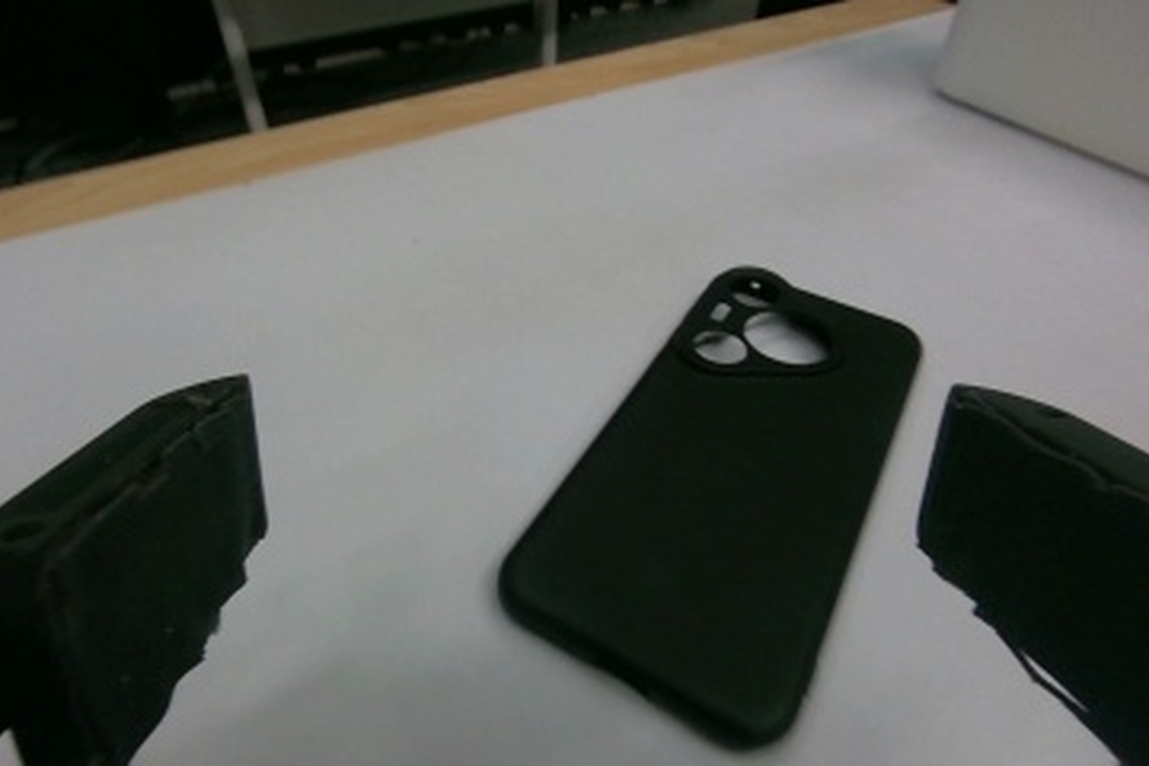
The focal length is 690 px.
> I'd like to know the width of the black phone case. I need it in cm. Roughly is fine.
Roughly 7 cm
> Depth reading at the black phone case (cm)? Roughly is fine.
Roughly 17 cm
